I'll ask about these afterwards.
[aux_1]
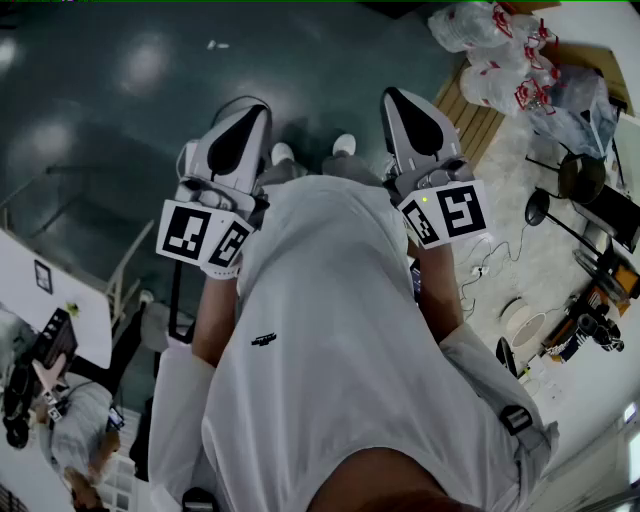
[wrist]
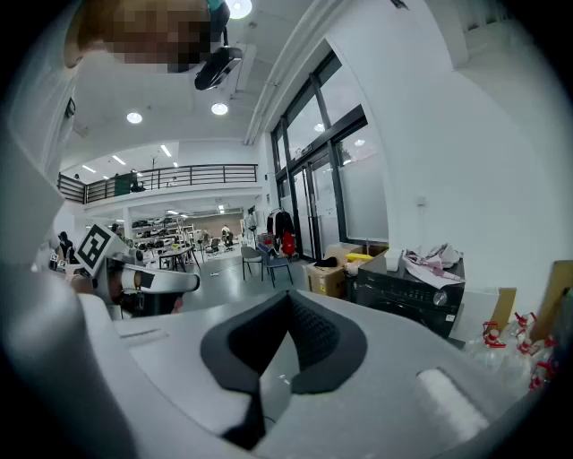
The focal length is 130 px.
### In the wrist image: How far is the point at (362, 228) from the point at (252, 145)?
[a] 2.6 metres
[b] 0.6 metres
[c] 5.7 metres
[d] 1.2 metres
[c]

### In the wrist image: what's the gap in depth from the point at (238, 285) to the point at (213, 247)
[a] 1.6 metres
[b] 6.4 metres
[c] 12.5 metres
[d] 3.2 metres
[d]

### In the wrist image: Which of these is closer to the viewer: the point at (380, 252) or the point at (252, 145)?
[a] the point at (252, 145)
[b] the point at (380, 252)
[b]

